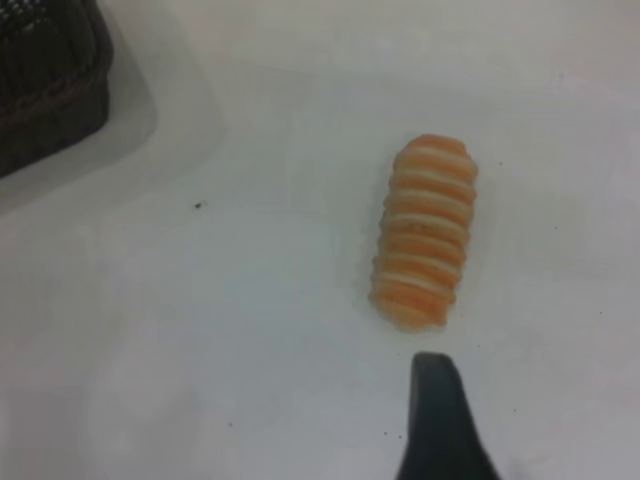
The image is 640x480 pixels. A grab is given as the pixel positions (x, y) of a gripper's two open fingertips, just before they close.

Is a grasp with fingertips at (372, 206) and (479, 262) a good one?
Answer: Yes

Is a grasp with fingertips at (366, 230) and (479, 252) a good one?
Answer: Yes

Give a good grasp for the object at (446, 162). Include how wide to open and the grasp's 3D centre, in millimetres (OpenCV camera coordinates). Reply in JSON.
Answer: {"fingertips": [[366, 223], [482, 242]], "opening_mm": 85, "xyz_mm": [80, -9, 451]}

